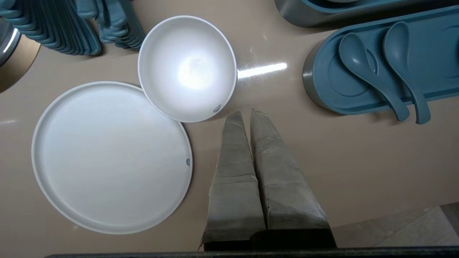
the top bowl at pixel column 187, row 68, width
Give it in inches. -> 4.6 in
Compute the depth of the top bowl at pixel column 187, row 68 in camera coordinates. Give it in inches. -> 12.5 in
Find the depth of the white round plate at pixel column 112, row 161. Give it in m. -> 0.377 m
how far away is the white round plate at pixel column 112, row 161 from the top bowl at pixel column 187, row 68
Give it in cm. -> 20.0 cm
